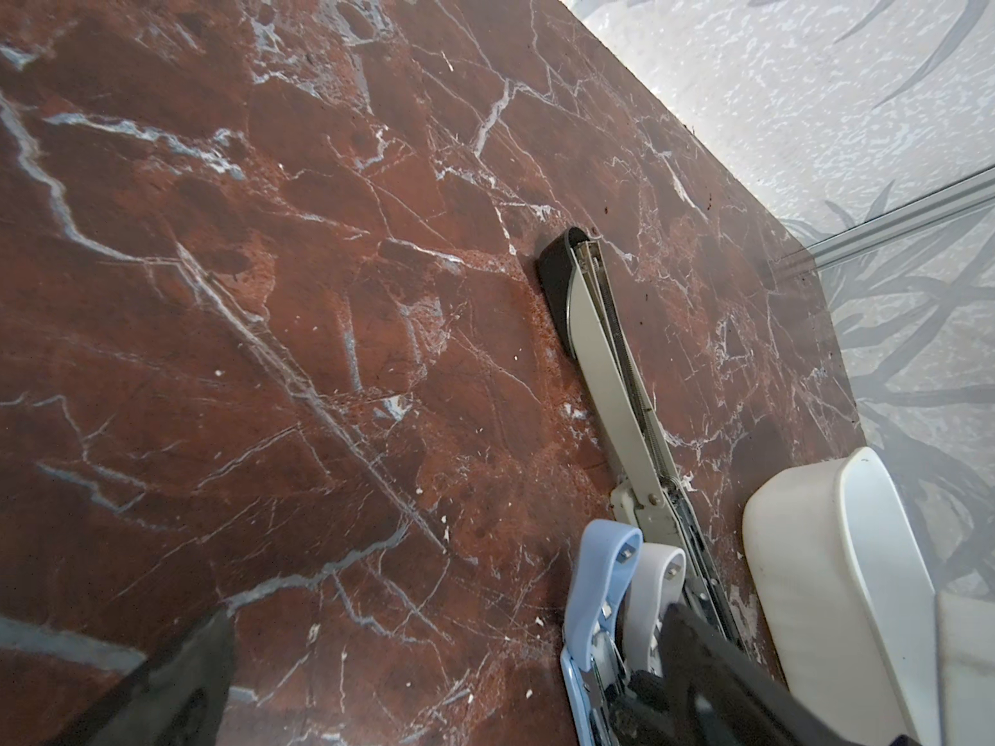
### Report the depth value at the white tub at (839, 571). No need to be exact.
Around 258 millimeters

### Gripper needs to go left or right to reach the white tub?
Right

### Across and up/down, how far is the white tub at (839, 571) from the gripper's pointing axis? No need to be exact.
Right by 237 millimeters, then down by 122 millimeters

